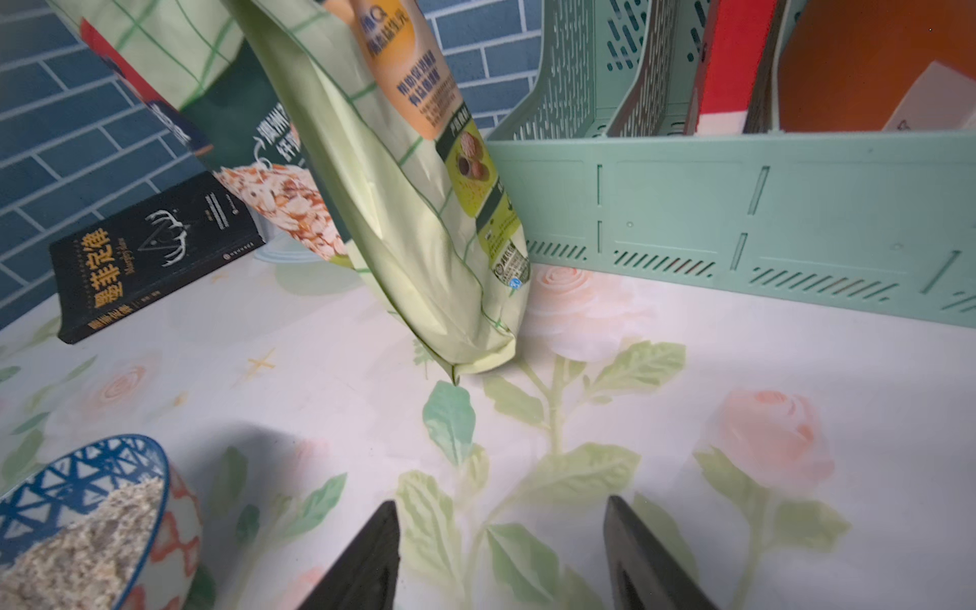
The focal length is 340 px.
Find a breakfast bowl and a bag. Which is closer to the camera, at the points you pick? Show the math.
Breakfast bowl: at (99, 519), depth ≈ 15.7 cm
Bag: at (310, 98), depth ≈ 11.5 cm
Depths: 11.5 < 15.7
Closer: bag
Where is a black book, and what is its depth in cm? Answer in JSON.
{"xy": [130, 259], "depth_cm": 40.6}
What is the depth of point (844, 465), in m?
0.15
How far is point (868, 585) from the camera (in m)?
0.12
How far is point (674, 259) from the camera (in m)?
0.23
